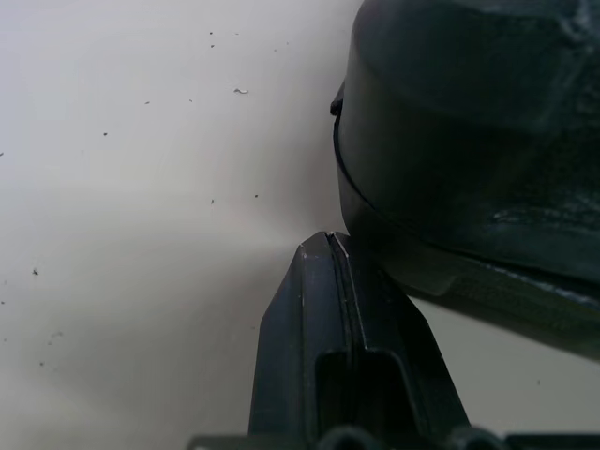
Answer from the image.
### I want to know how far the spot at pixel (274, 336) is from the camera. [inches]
2.4

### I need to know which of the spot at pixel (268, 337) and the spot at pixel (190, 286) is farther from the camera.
spot at pixel (190, 286)

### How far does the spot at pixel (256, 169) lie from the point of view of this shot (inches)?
4.4

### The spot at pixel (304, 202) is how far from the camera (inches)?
4.2

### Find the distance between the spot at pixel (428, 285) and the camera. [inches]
3.2

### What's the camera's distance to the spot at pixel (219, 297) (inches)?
3.8

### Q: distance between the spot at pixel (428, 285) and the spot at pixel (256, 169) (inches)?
2.3

